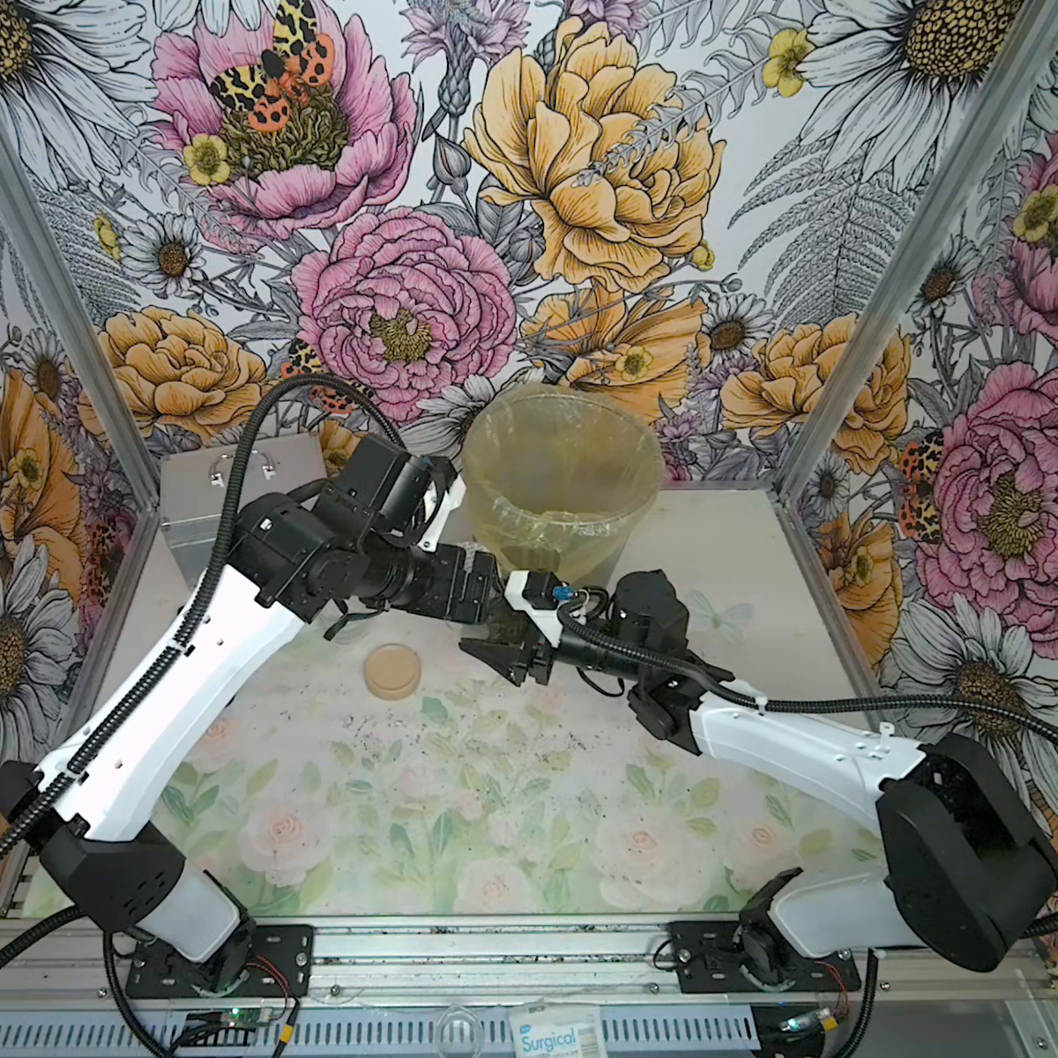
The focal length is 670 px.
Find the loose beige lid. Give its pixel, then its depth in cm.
(391, 671), 99.6 cm
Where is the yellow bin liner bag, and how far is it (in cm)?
(560, 475), 102.3 cm
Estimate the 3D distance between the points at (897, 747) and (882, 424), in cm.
71.4
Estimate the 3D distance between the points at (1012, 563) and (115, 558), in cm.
131.0
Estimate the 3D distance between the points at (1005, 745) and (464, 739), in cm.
65.9
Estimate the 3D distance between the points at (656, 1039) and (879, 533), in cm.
77.3
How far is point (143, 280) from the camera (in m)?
0.969
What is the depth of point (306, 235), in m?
0.922
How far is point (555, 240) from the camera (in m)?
0.933
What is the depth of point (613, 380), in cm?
110.4
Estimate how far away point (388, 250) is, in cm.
93.6
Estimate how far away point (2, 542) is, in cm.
85.8
